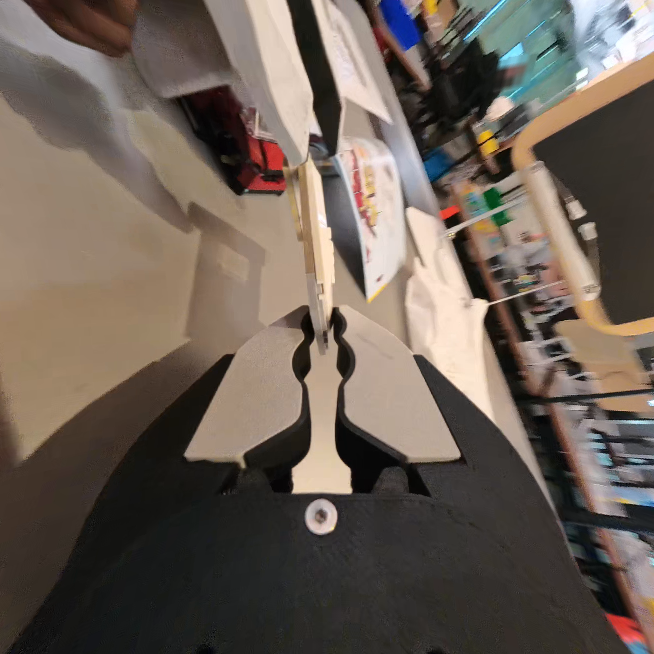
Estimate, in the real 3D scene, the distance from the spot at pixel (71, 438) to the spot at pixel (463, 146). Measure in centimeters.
609.8
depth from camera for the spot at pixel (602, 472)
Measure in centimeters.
163.0
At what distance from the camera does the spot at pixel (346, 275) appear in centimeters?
27.1
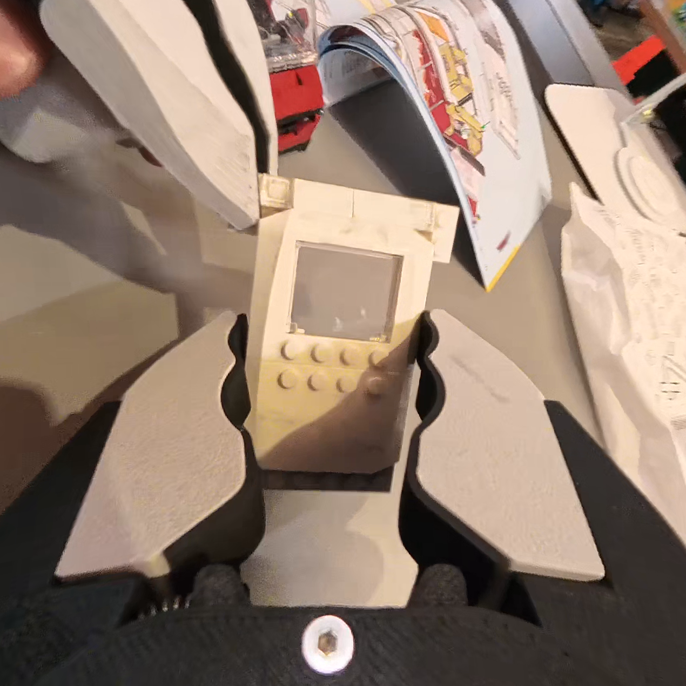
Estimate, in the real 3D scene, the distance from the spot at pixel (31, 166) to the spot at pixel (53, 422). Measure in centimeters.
9.6
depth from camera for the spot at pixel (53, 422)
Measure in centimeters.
13.6
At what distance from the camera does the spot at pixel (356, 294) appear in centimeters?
11.8
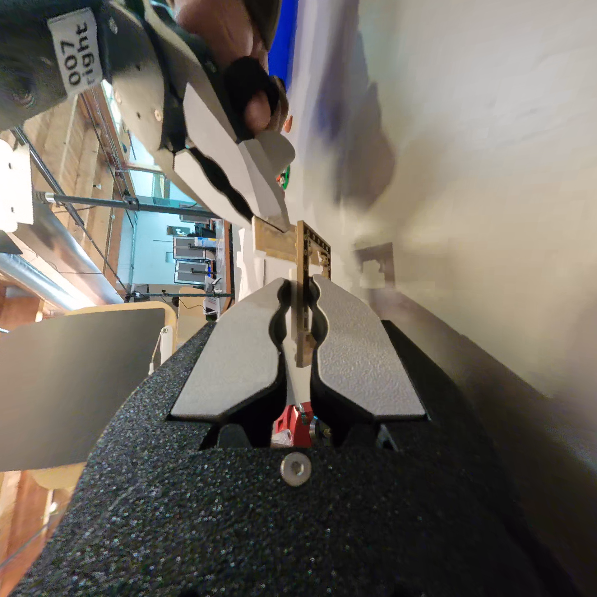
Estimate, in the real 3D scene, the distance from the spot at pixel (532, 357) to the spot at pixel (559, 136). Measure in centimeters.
6.8
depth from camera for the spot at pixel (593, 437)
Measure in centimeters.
6.8
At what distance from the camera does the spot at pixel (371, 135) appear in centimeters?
15.6
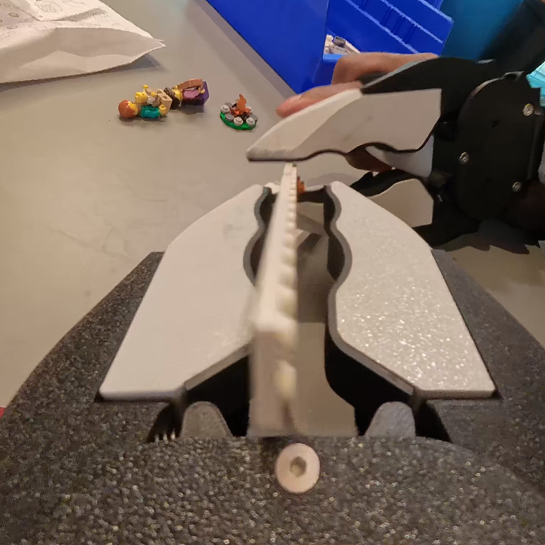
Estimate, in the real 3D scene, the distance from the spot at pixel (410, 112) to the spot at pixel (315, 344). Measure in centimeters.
12.9
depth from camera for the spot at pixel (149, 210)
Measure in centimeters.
22.7
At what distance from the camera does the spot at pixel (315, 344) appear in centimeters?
21.0
